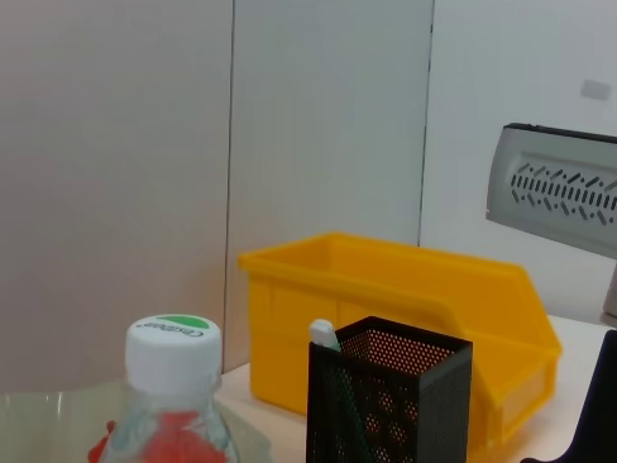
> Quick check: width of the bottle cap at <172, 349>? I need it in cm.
The bottle cap at <172, 349>: about 3.0 cm.
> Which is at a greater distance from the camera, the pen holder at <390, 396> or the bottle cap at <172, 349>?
Looks like the pen holder.
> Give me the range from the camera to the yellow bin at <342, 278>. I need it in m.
Close to 0.552 m.
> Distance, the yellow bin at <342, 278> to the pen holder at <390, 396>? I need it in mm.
I'd say 141 mm.
